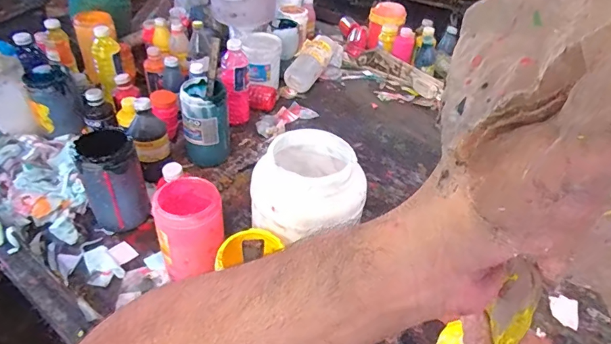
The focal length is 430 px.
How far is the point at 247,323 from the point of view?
0.233 meters

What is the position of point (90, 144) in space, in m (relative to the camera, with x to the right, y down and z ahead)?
(-0.344, -0.045, 0.689)

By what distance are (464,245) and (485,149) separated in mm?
46

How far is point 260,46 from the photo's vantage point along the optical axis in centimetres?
110.3

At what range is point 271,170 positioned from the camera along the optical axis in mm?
557

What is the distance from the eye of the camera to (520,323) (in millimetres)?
282

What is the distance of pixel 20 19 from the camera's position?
1.149 metres

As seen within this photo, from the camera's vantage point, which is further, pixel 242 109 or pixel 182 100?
pixel 242 109

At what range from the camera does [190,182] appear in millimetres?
639

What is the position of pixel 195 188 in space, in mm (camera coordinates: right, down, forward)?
(-165, 24, 646)

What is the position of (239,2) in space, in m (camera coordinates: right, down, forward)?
(-0.161, -0.413, 1.052)

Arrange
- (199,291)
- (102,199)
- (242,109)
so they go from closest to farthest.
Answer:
(199,291), (102,199), (242,109)

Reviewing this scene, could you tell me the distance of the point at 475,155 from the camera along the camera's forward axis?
200 mm

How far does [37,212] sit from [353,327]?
745 millimetres

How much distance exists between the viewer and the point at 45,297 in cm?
65.8

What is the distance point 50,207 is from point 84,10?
526 mm

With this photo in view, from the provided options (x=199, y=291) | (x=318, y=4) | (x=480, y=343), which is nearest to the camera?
(x=199, y=291)

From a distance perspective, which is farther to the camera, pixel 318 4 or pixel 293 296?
pixel 318 4

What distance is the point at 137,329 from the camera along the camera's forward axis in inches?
10.11

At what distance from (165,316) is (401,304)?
0.455 feet

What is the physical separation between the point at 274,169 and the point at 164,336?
322 millimetres

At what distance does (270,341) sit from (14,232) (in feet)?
2.197

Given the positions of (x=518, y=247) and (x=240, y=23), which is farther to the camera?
(x=240, y=23)
